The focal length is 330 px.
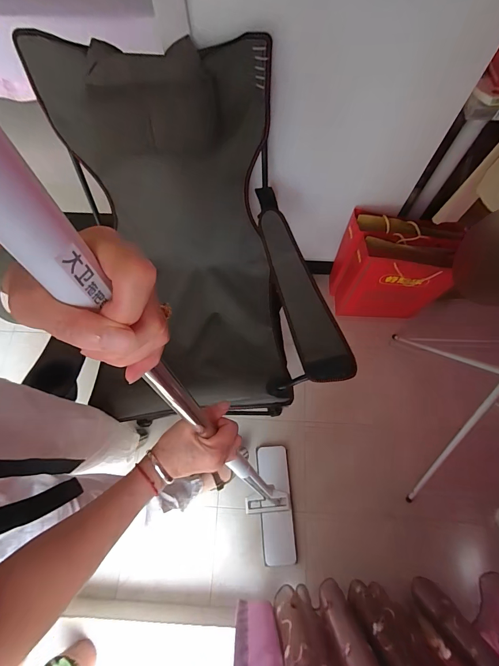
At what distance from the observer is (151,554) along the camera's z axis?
1.046m

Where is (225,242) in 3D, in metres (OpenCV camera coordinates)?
(-0.076, -0.281, 1.010)

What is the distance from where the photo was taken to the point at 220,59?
0.641 meters

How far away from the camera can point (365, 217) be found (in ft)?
3.300

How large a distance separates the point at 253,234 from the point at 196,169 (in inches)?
9.64

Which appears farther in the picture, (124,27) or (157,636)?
(124,27)

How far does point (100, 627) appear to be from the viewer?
3.428 ft

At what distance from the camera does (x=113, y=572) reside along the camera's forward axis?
1.025m

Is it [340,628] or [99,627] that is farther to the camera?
[99,627]

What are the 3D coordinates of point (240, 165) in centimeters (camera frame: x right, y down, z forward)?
(-2.3, -42.5, 82.9)

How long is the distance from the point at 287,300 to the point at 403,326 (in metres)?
0.705

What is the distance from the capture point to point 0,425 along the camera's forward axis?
17.79 inches

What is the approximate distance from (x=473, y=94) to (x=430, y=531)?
1202mm

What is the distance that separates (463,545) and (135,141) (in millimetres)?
1461

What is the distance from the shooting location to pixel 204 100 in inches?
27.36

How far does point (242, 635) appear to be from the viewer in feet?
2.443

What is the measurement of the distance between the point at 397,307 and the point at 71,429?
112.2 centimetres

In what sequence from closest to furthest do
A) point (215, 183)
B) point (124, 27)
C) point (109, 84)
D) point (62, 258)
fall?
point (62, 258), point (109, 84), point (215, 183), point (124, 27)

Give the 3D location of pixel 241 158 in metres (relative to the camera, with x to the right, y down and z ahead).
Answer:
(-0.019, -0.433, 0.815)

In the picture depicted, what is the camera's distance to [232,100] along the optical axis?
2.285 feet

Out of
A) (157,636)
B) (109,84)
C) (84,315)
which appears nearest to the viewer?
(84,315)

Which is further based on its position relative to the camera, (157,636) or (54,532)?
(157,636)

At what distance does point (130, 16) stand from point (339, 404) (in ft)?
5.693
